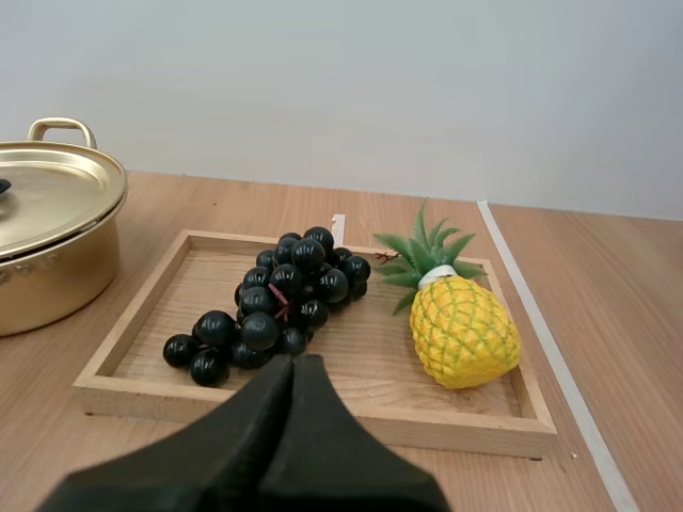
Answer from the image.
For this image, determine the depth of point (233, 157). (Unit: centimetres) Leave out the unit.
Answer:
46.6
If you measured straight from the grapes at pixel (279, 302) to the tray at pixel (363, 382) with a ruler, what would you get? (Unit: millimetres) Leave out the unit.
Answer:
73
